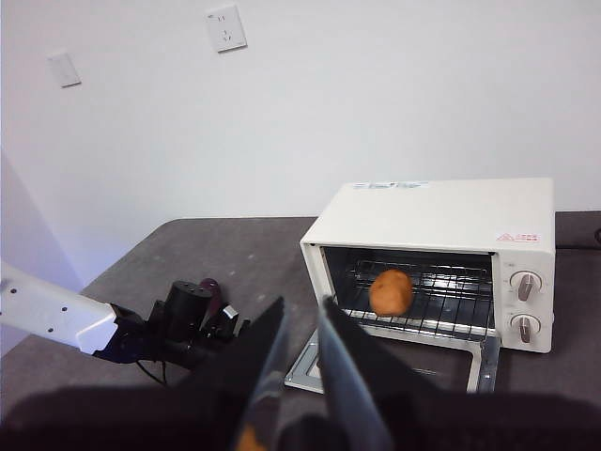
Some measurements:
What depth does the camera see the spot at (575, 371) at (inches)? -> The depth is 23.6 inches.
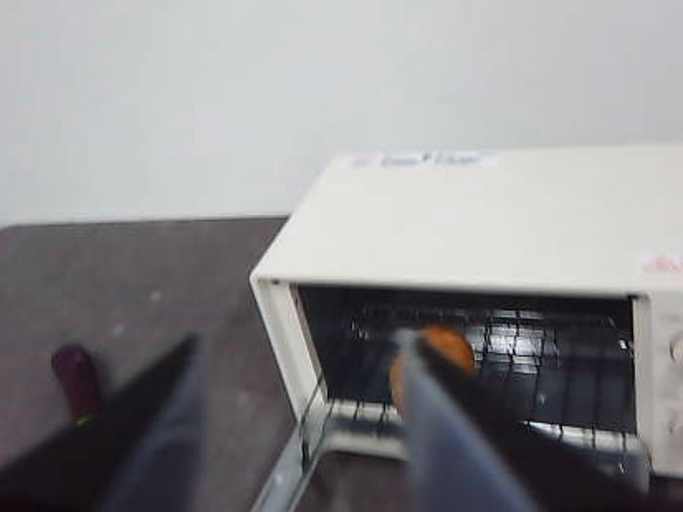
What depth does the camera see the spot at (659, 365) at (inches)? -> The depth is 20.6 inches.
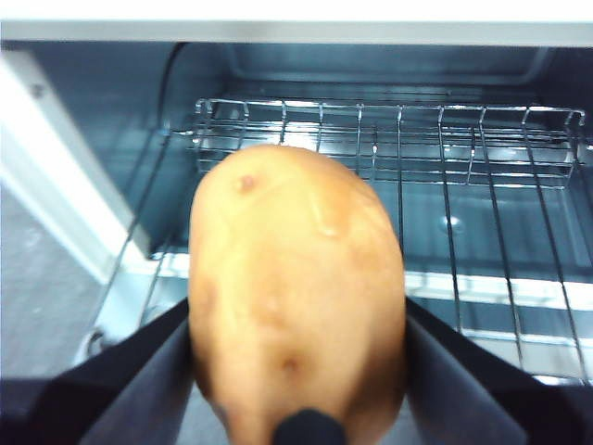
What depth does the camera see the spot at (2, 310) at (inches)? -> The depth is 11.2 inches.
